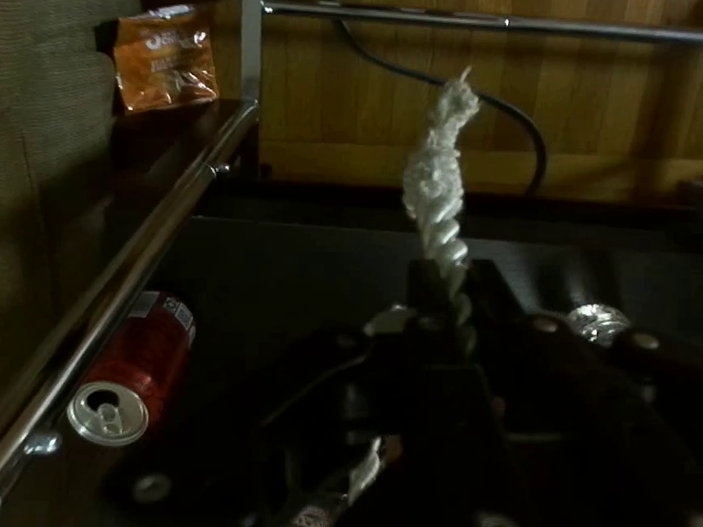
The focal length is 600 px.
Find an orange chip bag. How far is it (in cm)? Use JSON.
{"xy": [164, 53], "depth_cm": 80.7}
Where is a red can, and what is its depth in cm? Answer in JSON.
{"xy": [117, 405], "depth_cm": 40.0}
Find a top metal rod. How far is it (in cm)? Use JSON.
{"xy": [306, 8], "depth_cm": 77.6}
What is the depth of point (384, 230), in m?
0.483
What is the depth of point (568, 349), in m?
0.118
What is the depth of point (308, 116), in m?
0.883
